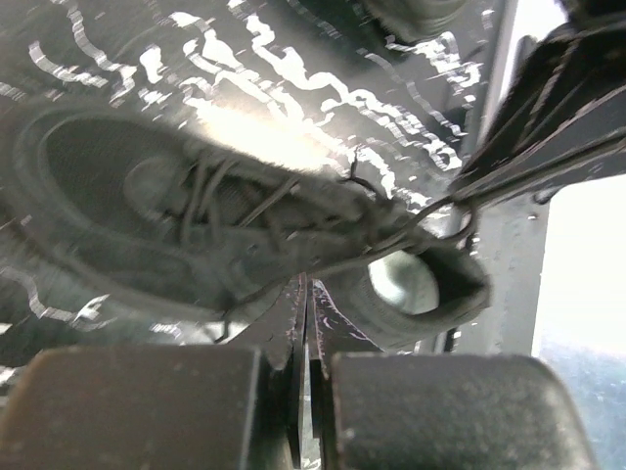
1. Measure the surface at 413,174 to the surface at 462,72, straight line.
roughly 15 centimeters
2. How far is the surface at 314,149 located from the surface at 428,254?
roughly 13 centimeters
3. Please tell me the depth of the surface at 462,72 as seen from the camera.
roughly 42 centimeters
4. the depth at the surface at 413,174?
roughly 36 centimeters
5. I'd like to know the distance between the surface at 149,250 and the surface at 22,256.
roughly 8 centimeters
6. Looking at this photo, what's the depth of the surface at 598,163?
roughly 14 centimeters
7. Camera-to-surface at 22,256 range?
roughly 21 centimeters
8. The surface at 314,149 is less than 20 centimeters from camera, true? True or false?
false
